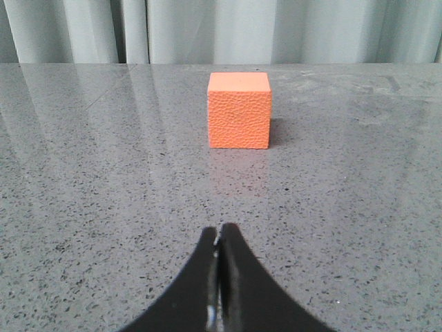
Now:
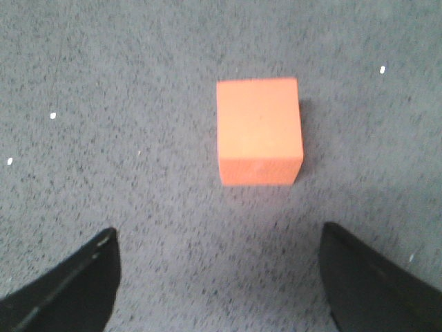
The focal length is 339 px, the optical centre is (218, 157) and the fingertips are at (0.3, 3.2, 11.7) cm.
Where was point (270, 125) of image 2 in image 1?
[247, 82]
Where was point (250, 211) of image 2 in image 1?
[231, 159]
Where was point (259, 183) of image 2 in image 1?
[239, 146]
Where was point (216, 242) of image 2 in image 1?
[199, 172]
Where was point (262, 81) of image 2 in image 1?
[243, 73]
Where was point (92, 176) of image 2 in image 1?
[101, 142]
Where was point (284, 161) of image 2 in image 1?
[257, 95]
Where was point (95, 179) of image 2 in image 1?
[103, 143]
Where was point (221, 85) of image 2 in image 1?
[213, 73]
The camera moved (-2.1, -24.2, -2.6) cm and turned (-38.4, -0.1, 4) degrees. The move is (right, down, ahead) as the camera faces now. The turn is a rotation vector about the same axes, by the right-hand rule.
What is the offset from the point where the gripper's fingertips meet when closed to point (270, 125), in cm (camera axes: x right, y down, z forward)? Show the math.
Match in image 1: (247, 82)
Lens distortion: small
With the camera's turn undone = (247, 82) rotated by (38.4, 0.1, -4) degrees = (244, -263)
Parallax in y = -263 − 125 = -388 px
Pixels from centre = -263 − 157 = -420 px
Depth = (focal length × move down − pixels from centre × move ahead) ÷ parallax = (339 × (-24.2) − (-420) × (-2.6)) ÷ (-388) = (-8203.8 − 1092) ÷ (-388) = -9295.8 ÷ (-388) = 24.0 cm
Right of the camera = (x − centre x) × depth ÷ focal length = (270 − 218) × 24.0 ÷ 339 = 3.7 cm
Down from the camera = (y − centre y) × depth ÷ focal length = (125 − 157) × 24.0 ÷ 339 = -2.3 cm
From the fingertips = (right, down, depth) − fingertips = (3.7, -2.3, 24.0) − (0.3, 3.2, 11.7) = (3.4, -5.5, 12.3) cm
Would closing now pinch that exact spot? no
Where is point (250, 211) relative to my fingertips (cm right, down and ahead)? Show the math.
Match in image 1: (231, 159)
Lens distortion: small
With the camera's turn undone = (231, 159) rotated by (38.4, 0.1, -4) degrees = (226, -110)
Parallax in y = -110 − 211 = -321 px
Pixels from centre = -110 − 157 = -267 px
Depth = (focal length × move down − pixels from centre × move ahead) ÷ parallax = (339 × (-24.2) − (-267) × (-2.6)) ÷ (-321) = (-8203.8 − 694.2) ÷ (-321) = -8898 ÷ (-321) = 27.7 cm
Right of the camera = (x − centre x) × depth ÷ focal length = (250 − 218) × 27.7 ÷ 339 = 2.6 cm
Down from the camera = (y − centre y) × depth ÷ focal length = (211 − 157) × 27.7 ÷ 339 = 4.4 cm
From the fingertips = (right, down, depth) − fingertips = (2.6, 4.4, 27.7) − (0.3, 3.2, 11.7) = (2.3, 1.2, 16.0) cm
Would closing now pinch that exact spot? no
